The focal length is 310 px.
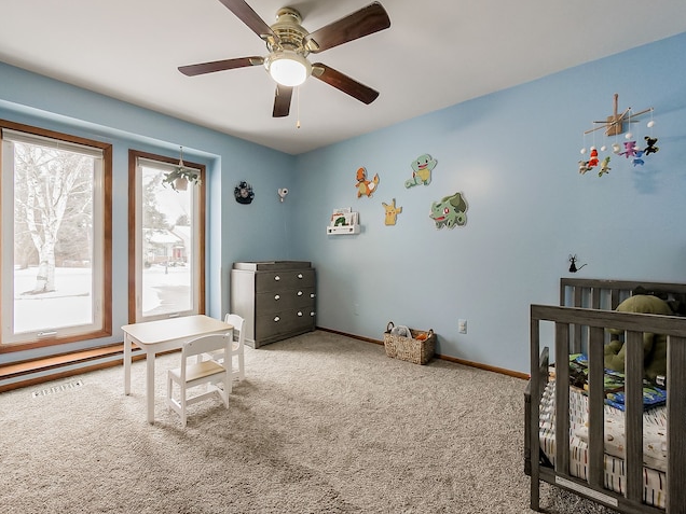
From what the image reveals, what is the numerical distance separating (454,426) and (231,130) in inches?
148

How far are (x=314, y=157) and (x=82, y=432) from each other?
12.2ft

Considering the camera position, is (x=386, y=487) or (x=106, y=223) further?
(x=106, y=223)

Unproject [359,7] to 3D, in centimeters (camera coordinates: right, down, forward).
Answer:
(10, -149, 182)

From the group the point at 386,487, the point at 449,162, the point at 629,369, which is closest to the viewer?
the point at 629,369

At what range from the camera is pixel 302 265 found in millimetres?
4149

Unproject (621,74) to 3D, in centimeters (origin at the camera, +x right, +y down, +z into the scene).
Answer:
(202, -132, 221)

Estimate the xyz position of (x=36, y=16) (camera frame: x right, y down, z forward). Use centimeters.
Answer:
(-189, -148, 188)

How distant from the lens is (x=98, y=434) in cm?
187

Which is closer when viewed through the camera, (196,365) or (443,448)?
(443,448)

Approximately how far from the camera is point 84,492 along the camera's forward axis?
1.43 metres

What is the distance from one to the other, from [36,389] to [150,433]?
1439 millimetres

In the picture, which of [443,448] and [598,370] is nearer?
[598,370]

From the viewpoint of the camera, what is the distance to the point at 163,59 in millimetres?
2299

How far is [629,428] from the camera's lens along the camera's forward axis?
1.09m

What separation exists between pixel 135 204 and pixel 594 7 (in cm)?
413

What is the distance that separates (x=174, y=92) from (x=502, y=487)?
146 inches

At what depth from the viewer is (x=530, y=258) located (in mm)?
2624

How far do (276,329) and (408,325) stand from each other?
158cm

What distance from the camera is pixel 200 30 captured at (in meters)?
1.99

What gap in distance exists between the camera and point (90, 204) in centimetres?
307

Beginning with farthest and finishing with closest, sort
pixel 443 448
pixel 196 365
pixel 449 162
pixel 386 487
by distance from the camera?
pixel 449 162 → pixel 196 365 → pixel 443 448 → pixel 386 487

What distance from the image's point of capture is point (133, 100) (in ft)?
9.70
